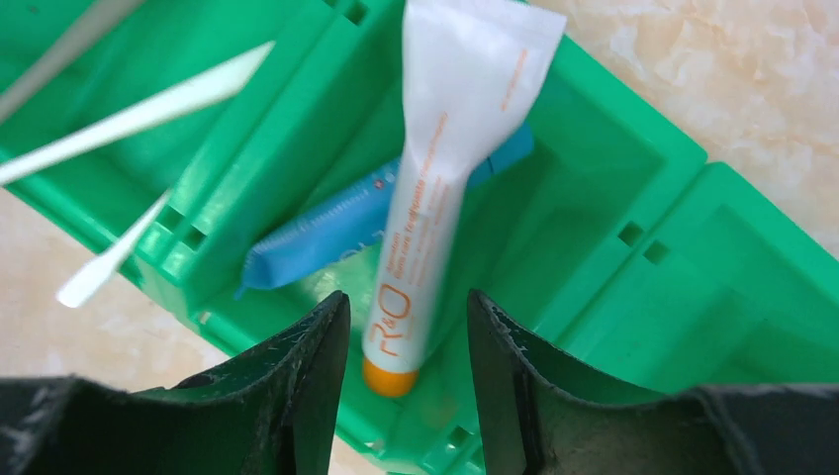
**Question:** Imagine showing someone this image flipped left-to-right; which object would they see farther left, the white toothpaste tube at (479, 44) or the blue tube at (339, 227)?
**Answer:** The white toothpaste tube.

**Question:** A robot reported the blue tube at (339, 227) as the less distant object compared with the white toothpaste tube at (479, 44). Was that report accurate?
**Answer:** No.

**Question:** If the gripper always grabs whichever remaining object is closest to the camera, would it grab the white toothpaste tube at (479, 44) earlier than the blue tube at (339, 227)?
**Answer:** Yes.

**Question:** Going left to right through the image, is the white toothpaste tube at (479, 44) the first of the blue tube at (339, 227) and the white toothpaste tube at (479, 44) you would count?
**Answer:** No.

